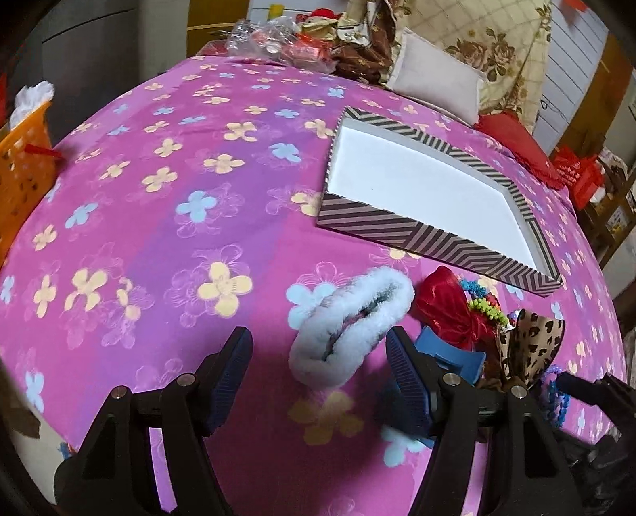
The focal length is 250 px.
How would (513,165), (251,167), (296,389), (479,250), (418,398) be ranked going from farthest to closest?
(513,165) > (251,167) > (479,250) > (296,389) > (418,398)

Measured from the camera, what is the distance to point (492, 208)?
1.018 feet

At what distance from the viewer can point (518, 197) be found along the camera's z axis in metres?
0.313

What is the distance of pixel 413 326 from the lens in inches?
6.84

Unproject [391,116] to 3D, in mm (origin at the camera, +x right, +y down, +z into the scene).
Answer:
(149, -291, 435)

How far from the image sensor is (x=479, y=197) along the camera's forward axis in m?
0.316

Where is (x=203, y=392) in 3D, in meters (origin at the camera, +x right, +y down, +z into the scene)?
(-0.038, 0.044, 0.067)

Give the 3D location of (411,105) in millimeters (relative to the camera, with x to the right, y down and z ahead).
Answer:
(233, -388, 511)

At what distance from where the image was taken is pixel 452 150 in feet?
1.077

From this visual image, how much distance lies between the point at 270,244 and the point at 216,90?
40.2 cm

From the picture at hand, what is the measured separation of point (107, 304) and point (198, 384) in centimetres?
13.1

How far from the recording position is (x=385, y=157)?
0.307 meters

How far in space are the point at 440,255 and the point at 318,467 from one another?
7.74 inches

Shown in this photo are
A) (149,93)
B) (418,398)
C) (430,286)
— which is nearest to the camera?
(418,398)

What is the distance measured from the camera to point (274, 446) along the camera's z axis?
0.362 feet

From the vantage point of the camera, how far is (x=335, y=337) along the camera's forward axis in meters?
0.118

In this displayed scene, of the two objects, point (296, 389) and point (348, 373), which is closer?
point (348, 373)

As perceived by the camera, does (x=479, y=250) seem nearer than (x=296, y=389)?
No

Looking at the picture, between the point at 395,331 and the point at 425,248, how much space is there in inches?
4.90

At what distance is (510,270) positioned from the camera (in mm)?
203

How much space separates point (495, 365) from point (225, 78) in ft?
2.173

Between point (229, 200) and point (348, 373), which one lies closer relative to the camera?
point (348, 373)

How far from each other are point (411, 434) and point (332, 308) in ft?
0.348
